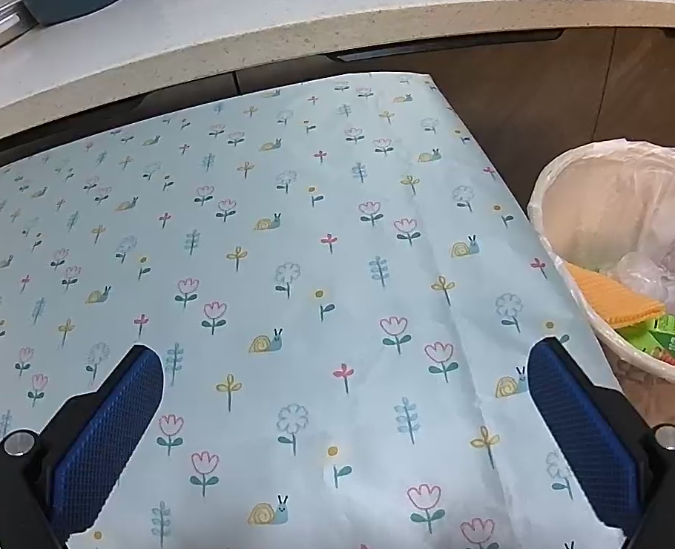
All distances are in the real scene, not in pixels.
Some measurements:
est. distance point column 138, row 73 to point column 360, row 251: 325 mm
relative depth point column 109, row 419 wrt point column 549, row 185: -255 mm
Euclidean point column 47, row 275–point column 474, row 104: 515 mm
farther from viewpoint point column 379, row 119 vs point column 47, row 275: point column 379, row 119
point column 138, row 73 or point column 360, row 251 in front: point column 360, row 251
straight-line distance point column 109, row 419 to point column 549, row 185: 351 mm
